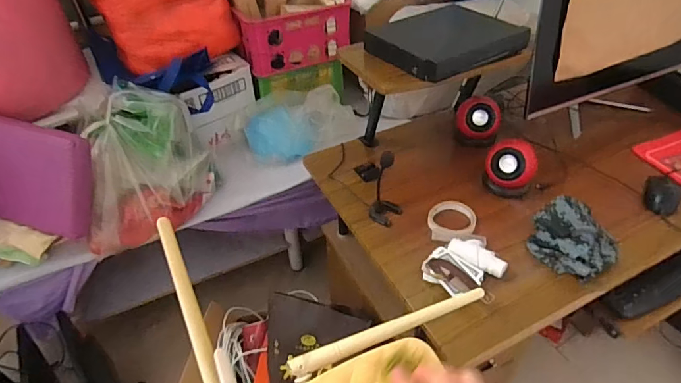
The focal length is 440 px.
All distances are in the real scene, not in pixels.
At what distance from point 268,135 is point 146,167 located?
36.6cm

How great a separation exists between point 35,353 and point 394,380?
4.081 ft

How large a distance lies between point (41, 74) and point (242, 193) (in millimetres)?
584

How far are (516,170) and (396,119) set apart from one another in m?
0.588

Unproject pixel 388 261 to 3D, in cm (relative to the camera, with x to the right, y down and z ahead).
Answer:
(9.0, 13.1, 82.2)

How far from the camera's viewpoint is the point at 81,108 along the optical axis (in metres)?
1.079

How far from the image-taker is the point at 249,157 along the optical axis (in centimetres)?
137.8

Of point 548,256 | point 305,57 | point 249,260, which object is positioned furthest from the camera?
point 249,260

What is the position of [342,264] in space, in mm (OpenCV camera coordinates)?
(4, 185, 1112)

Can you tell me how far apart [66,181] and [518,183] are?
969 mm

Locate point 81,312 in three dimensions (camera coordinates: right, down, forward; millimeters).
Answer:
(-844, 397, 1441)

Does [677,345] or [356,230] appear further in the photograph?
[677,345]

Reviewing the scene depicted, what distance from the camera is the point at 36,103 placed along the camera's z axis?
112.6 centimetres

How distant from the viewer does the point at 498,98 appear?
1.156 metres

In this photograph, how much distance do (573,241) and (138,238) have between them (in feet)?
3.122

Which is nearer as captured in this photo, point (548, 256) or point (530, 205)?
point (548, 256)

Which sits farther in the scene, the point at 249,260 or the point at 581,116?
the point at 249,260

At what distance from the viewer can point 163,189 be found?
3.562 feet

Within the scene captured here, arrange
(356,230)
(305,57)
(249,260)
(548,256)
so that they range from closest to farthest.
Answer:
(548,256) < (356,230) < (305,57) < (249,260)

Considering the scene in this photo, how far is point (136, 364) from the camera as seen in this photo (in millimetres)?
1552

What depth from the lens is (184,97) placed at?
1222 millimetres

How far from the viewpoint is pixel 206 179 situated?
1.187 metres

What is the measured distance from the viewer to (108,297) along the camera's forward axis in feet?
4.880
